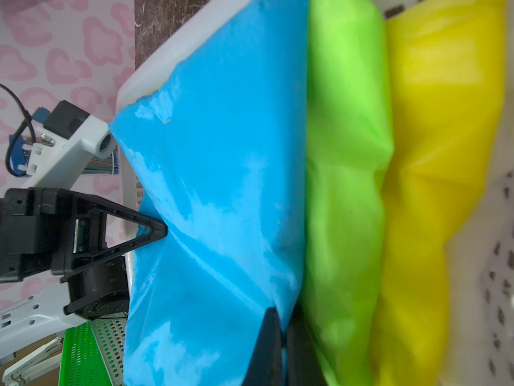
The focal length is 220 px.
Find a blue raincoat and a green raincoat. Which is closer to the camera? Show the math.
Blue raincoat: pixel (222, 202), depth ≈ 10.6 cm
Green raincoat: pixel (344, 169), depth ≈ 7.4 cm
Compare the depths: 7.4 < 10.6
Closer to the camera: green raincoat
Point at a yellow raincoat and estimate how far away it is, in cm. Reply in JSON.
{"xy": [441, 169], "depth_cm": 7.0}
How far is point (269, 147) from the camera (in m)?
0.08
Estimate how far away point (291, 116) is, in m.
0.07
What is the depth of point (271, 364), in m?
0.06
